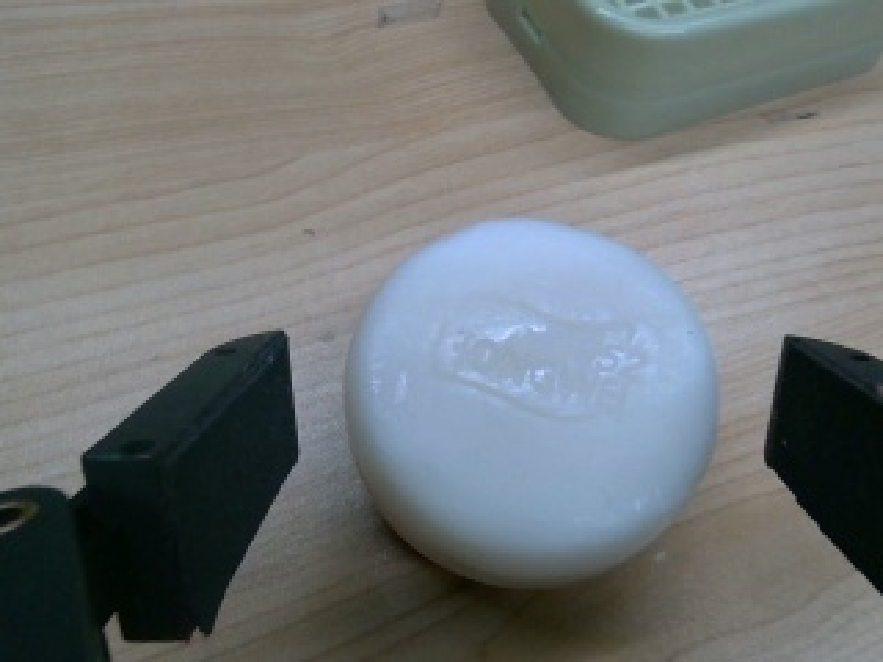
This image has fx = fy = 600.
the round white soap bar, width
=> approx. 60 mm
Estimate the distance from the camera to the round white soap bar.
=> approx. 92 mm
